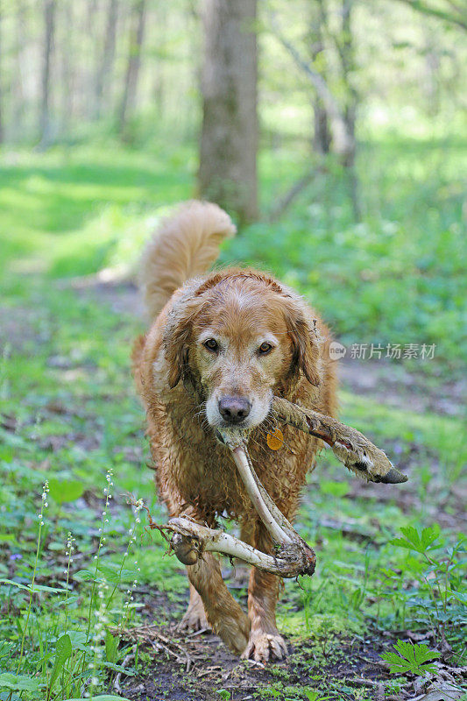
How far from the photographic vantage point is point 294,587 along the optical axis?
140 inches

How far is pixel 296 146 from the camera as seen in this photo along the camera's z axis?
903 inches

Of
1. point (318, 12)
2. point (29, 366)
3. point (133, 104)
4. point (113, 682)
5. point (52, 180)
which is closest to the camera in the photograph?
point (113, 682)

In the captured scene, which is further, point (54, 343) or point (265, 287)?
point (54, 343)

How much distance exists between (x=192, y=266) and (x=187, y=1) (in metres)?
20.7

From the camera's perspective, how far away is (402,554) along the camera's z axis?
367cm

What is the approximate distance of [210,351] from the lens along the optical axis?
2877 mm

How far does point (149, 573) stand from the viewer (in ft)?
11.1

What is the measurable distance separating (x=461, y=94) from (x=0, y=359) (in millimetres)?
11674

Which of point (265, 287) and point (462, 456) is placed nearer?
point (265, 287)

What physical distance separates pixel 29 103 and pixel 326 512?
64.2 metres

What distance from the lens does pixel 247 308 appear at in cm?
291

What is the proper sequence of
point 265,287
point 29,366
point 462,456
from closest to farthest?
point 265,287 → point 462,456 → point 29,366

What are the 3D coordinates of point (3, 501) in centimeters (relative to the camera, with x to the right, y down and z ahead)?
(-114, 75, 351)

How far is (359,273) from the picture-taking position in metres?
9.52

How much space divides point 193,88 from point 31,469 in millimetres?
9752

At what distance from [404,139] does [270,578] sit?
45.1 ft

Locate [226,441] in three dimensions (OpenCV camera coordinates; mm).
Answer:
(-27, 350, 2721)

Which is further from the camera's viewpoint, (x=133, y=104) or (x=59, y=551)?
(x=133, y=104)

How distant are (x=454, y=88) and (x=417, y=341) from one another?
21.2 ft

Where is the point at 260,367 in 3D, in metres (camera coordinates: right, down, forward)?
(0.11, 0.07, 2.85)

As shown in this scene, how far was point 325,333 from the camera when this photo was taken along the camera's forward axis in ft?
11.5

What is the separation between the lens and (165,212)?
12.4 m
